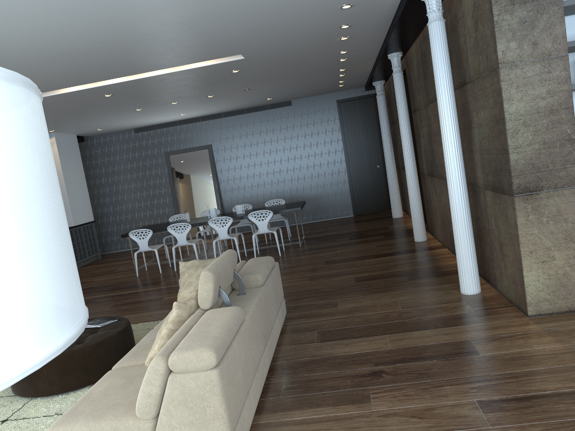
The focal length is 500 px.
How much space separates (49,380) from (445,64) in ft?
14.3

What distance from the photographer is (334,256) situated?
769cm

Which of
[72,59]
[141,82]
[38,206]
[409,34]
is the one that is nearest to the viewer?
[38,206]

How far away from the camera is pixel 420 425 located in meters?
2.76

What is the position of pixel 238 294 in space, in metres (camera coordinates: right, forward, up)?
(-0.38, 3.91, -0.62)

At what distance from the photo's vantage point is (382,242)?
8223 mm

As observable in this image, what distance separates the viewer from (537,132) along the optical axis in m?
3.84

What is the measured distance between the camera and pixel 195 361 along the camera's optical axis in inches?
98.8

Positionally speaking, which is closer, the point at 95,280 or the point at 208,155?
the point at 95,280

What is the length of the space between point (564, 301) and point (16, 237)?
4.27 m

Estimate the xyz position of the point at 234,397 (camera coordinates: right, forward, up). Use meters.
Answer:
(-0.29, 2.69, -0.98)

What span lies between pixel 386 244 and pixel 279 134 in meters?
5.08

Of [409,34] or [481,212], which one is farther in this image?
[409,34]

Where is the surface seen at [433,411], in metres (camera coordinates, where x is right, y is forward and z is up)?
(0.84, 2.88, -1.13)

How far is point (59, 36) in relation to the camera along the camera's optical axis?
448 cm

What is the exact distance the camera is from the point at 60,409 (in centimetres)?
371

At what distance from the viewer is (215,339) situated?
2.63 metres

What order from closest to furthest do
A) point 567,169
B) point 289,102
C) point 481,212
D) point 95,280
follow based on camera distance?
point 567,169
point 481,212
point 95,280
point 289,102

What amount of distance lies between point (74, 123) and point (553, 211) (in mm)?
8851

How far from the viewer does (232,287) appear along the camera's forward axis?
410cm

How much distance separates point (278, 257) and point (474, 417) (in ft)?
18.9

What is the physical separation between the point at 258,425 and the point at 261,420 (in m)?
0.06

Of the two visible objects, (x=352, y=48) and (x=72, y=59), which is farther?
(x=352, y=48)
